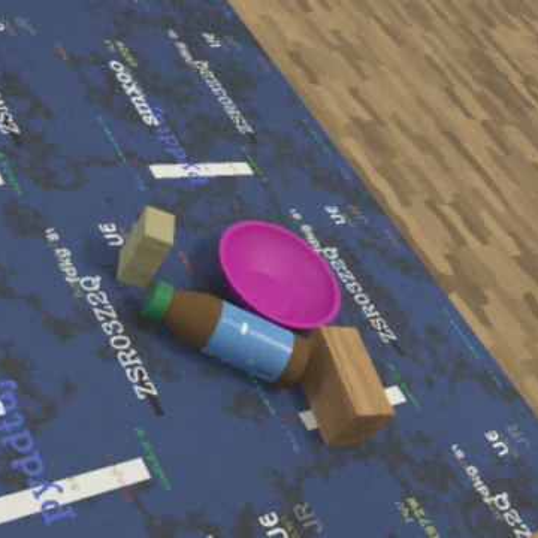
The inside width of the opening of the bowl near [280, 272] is 110 millimeters.
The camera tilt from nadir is 53°.
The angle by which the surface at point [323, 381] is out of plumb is 0°.
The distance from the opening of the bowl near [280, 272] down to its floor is 30 millimeters.
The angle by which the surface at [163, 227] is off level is 0°.
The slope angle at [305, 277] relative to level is 43°.
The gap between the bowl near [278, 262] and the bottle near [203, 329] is 6 millimeters.
